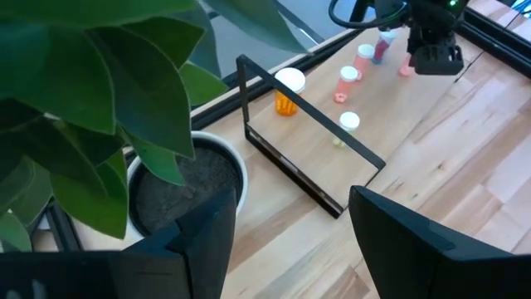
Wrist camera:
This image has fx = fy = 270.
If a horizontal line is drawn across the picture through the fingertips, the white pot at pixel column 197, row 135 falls above it.
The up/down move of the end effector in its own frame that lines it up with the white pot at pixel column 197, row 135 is 3.4 cm down.
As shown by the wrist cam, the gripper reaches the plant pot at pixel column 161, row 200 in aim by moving down.
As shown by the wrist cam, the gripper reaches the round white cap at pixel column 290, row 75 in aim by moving up.
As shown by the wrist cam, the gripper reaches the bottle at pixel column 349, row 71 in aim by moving up.
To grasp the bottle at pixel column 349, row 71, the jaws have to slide right.
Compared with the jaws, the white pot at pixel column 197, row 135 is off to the left.
